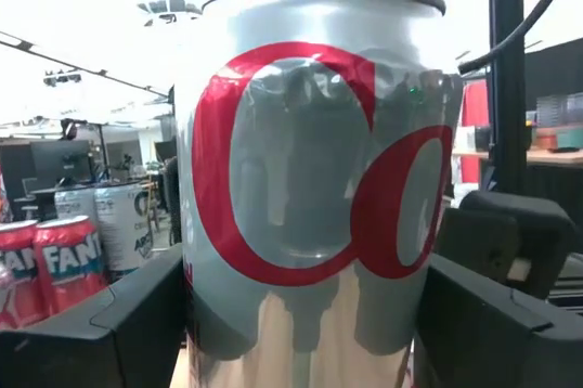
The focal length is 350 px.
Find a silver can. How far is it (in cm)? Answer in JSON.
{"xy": [312, 206], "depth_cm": 6.6}
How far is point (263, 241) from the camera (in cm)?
6.9
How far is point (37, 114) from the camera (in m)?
4.74
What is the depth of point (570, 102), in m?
2.26
